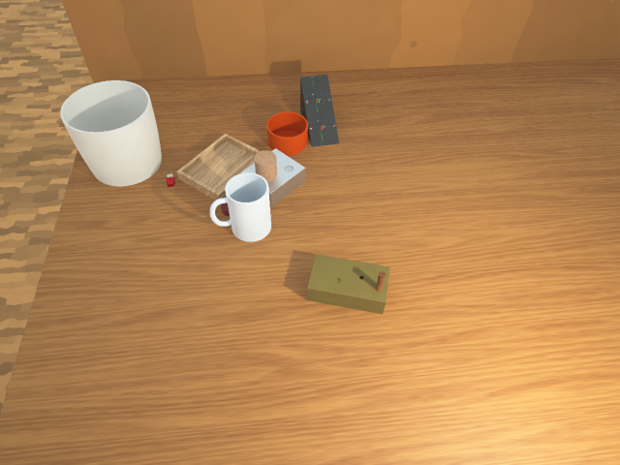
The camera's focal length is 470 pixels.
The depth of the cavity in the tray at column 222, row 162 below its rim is 16 millimeters.
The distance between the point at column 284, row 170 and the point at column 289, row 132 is 173 millimeters.
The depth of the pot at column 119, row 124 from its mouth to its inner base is 154 millimeters.
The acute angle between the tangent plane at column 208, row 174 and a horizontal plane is 0°.
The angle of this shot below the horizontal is 51°.
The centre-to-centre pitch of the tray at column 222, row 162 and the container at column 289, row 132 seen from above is 173 millimeters.
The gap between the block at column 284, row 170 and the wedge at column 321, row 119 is 95 millimeters.
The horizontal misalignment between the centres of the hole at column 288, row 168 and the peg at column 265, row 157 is 50 millimeters.
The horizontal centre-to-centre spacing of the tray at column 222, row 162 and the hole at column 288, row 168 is 153 millimeters.
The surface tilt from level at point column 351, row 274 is 0°.
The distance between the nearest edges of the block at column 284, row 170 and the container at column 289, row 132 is 26 millimeters.
